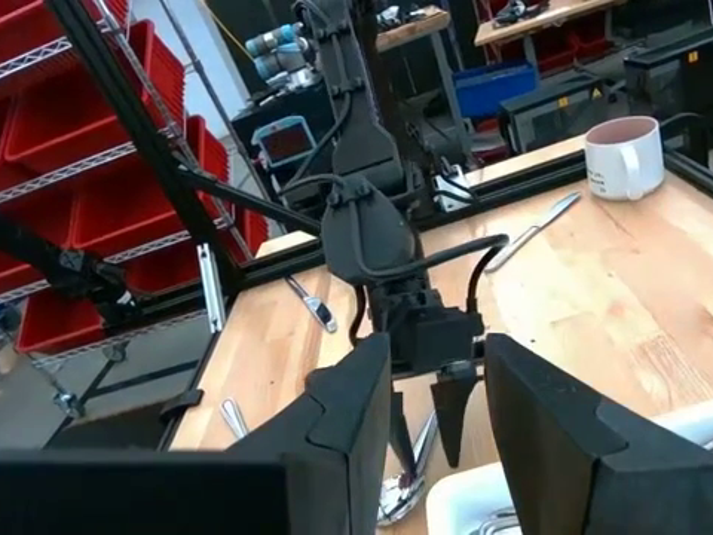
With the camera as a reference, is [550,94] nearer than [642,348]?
No

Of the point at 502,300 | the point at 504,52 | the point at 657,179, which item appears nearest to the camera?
the point at 502,300

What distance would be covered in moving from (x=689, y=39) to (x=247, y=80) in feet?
9.810

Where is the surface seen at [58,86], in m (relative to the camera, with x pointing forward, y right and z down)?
(1.823, -1.078, -0.656)

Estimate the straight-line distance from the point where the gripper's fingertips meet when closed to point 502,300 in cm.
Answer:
49.0

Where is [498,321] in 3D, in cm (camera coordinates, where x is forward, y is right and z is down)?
(54.3, 16.4, 6.3)

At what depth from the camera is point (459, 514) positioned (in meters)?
0.349

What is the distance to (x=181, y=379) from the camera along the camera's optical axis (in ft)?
8.177

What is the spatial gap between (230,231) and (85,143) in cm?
57.2

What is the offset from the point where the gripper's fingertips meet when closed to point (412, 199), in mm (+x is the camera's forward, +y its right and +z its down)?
(285, 28, -75)

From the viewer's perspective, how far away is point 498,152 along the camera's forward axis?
114.11 inches

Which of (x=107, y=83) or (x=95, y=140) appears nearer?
(x=107, y=83)

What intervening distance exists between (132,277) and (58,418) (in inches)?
44.91

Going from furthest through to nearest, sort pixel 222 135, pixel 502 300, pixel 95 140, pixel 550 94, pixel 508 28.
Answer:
pixel 508 28 → pixel 550 94 → pixel 222 135 → pixel 95 140 → pixel 502 300

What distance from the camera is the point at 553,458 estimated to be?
0.226ft

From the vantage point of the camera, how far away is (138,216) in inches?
77.96

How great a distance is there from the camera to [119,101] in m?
0.722

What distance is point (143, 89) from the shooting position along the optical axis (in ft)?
5.427

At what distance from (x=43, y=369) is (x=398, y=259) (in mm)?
2812

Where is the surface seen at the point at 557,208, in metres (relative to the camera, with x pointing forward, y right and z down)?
(0.696, 0.302, -0.088)

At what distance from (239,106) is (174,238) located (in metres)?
1.809

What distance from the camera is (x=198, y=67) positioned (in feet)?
6.684

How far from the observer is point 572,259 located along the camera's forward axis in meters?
0.586

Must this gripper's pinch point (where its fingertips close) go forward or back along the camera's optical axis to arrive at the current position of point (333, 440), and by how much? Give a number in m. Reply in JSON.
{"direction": "back", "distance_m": 0.048}

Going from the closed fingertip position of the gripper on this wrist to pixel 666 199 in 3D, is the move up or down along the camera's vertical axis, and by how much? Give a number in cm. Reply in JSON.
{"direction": "up", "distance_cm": 11.0}

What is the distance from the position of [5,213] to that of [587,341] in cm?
219.7

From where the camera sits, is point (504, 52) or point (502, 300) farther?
point (504, 52)
